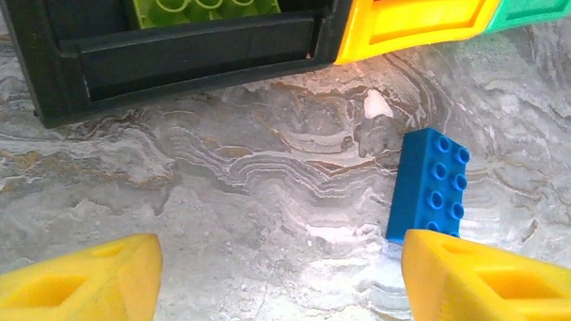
[request] Which side of the fingers is the black bin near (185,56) on, and how far over?
1) 3.2 centimetres to the right
2) 3.2 centimetres to the left
[reply] 2
[request] need to line the fingers up with the loose blue lego, which way, left or right?
1) left
2) right
[reply] 2
[request] gripper pushed 2 centimetres where it points... still short of the black bin?
1) Yes
2) No
[reply] 1
[request] fingertips to the loose blue lego, forward component along the gripper's pointing direction only?
1) 4.0 centimetres
2) 9.3 centimetres
3) 6.1 centimetres
[reply] 2
